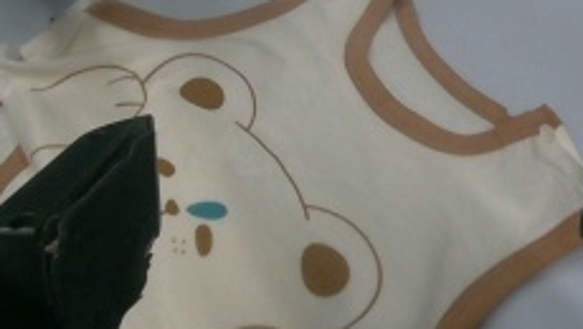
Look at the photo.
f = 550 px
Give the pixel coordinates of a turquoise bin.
I don't see the turquoise bin anywhere in the frame.

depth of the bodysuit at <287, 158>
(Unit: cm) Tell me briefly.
Looks like 25.9 cm.

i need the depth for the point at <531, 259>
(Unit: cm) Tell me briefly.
22.6 cm from the camera.

